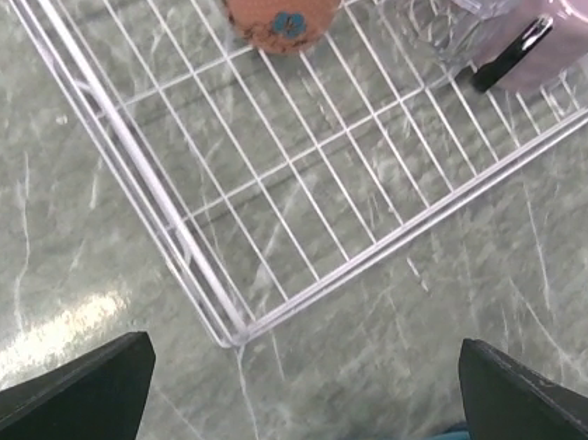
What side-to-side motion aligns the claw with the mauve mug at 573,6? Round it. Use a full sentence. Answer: The left-right offset of the mauve mug at 573,6 with respect to the end effector is 17 cm right.
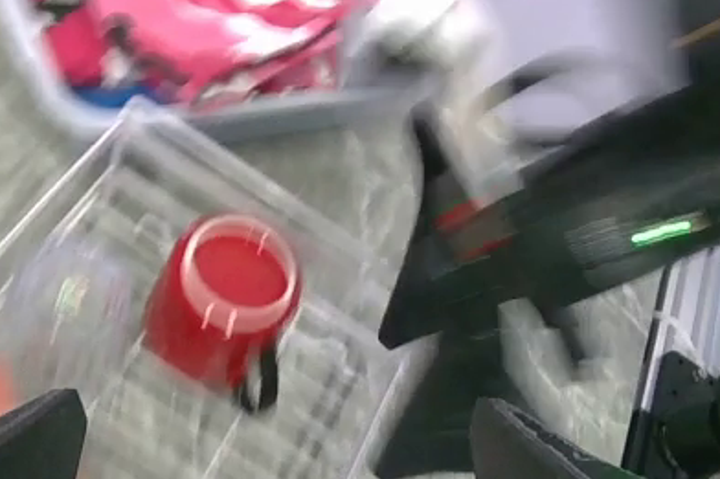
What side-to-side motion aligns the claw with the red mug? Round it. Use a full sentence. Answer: The left-right offset of the red mug with respect to the end effector is 4 cm left.
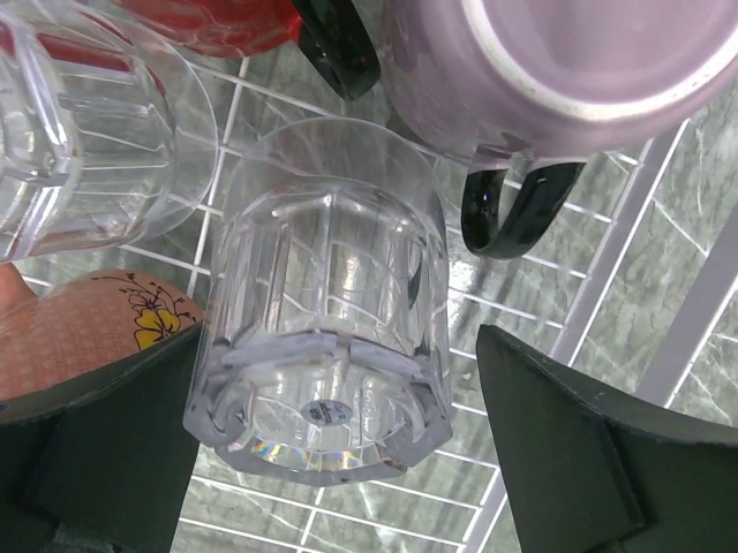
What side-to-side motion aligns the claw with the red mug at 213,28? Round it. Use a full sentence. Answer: The left-right offset of the red mug at 213,28 with respect to the end effector is 4 cm left.
